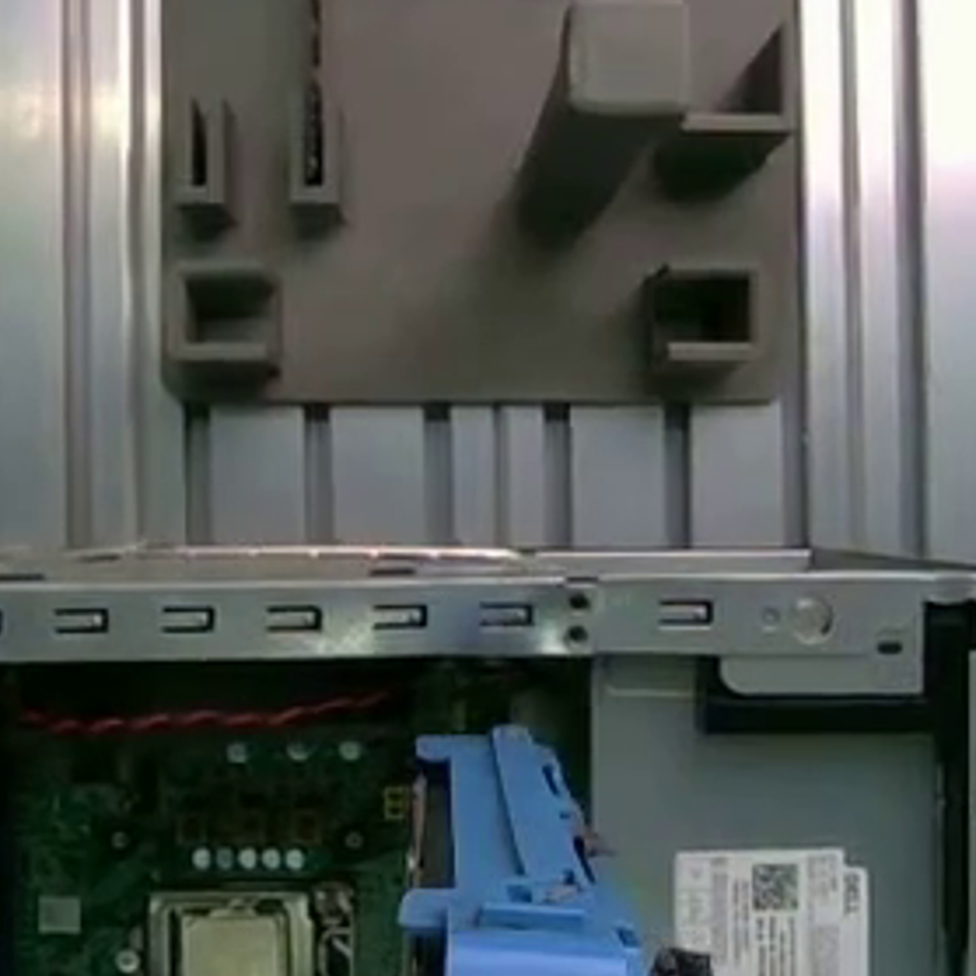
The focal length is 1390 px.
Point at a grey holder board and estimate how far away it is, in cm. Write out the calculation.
Pixel: (481, 113)
Edges: (167, 68), (793, 62)
Size in pixels = sqrt((793 - 167)**2 + (68 - 62)**2) = 626 px
Physical size ~ 19.8 cm
Distance = focal length * physical size / size in pixels = 1390 * 19.8 / 626 = 44.0 cm
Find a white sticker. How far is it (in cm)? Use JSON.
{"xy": [774, 918], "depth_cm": 30.3}
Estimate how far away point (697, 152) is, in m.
0.436
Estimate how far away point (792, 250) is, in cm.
45.5
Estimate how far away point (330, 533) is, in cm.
45.5
